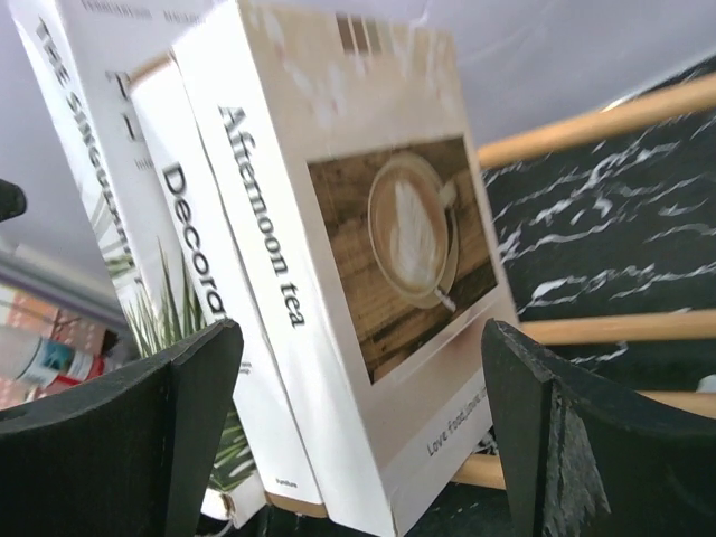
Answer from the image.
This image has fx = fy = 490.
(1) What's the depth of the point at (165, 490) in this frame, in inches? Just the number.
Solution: 3.9
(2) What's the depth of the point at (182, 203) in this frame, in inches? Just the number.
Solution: 8.5
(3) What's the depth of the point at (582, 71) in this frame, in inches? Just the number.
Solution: 17.0
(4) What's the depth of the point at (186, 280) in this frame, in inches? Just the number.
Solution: 9.2
